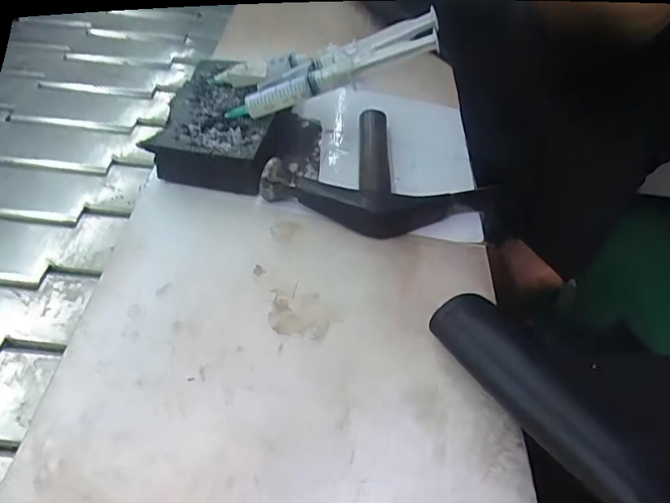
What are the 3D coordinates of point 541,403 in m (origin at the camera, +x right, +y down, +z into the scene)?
(0.092, 0.068, 0.206)

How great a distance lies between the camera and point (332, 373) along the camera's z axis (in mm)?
255

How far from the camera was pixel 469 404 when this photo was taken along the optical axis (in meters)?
0.250

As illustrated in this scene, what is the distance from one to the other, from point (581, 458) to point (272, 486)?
135 mm

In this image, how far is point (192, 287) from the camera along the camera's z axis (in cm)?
28.6

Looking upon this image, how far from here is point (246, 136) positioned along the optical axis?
333 mm

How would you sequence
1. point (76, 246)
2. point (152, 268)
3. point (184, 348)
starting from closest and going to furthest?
point (184, 348), point (152, 268), point (76, 246)

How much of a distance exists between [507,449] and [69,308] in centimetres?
30.0

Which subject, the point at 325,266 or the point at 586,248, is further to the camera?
the point at 586,248

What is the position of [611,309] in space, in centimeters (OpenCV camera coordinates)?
(91.6, 19.2, 152.0)

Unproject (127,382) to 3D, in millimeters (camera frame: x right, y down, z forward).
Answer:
(-110, 69, 243)

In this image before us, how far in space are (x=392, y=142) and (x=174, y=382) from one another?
0.256m

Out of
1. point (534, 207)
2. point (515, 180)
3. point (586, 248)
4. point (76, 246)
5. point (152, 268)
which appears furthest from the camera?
point (586, 248)

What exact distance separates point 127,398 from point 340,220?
169 millimetres

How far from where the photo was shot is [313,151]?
0.372m

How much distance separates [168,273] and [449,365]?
0.589 feet

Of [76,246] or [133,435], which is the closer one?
[133,435]

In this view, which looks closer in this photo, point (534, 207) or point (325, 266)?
point (325, 266)

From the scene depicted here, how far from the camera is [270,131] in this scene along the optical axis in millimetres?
343

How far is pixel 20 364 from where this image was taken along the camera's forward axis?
299 mm

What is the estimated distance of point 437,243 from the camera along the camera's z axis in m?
0.323

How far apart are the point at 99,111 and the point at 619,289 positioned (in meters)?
1.572

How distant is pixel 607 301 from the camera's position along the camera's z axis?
1.508m
